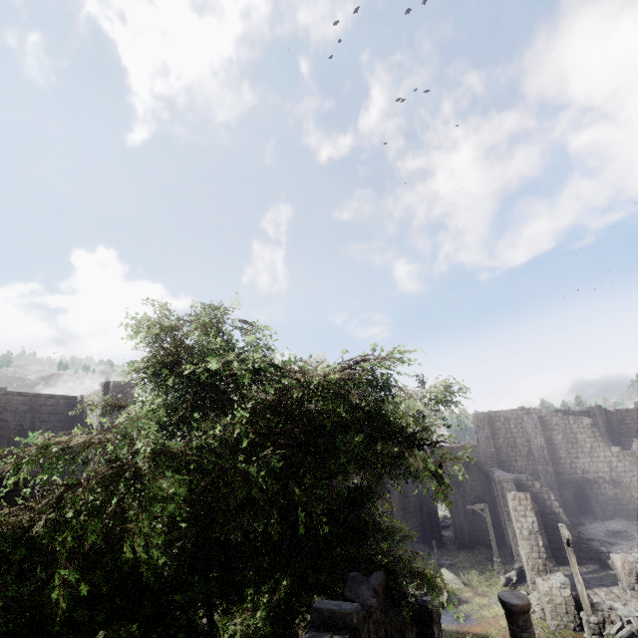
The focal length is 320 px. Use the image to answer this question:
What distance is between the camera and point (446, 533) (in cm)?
4012

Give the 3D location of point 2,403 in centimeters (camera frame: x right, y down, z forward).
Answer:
(-1801, 479, 1816)

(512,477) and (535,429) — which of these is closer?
(512,477)

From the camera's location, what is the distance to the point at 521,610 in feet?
21.5

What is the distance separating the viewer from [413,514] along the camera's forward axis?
1367 inches

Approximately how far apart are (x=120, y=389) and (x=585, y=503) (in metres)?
50.5

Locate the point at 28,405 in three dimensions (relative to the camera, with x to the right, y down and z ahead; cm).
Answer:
(-1732, 514, 1902)

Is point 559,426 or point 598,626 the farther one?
point 559,426

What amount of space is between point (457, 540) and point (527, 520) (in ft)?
53.3

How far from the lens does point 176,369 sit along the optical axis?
691cm

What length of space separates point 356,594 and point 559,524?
1611 centimetres

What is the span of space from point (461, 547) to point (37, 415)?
39.0m

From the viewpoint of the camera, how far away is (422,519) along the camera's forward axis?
35250mm

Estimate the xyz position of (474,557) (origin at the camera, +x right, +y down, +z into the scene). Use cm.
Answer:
(1395, 2148, 2870)

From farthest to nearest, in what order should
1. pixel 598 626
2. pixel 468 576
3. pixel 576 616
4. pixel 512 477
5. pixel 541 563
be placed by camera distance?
1. pixel 512 477
2. pixel 468 576
3. pixel 541 563
4. pixel 576 616
5. pixel 598 626

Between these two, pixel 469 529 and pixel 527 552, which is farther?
pixel 469 529

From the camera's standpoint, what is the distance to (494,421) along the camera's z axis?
36.9 meters

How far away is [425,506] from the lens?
35.7m

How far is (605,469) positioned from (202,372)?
42443 mm

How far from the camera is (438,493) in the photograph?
6.06 m

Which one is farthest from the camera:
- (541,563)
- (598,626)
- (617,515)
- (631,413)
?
(631,413)

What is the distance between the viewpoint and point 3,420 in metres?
18.0

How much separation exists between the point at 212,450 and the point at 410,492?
36520mm
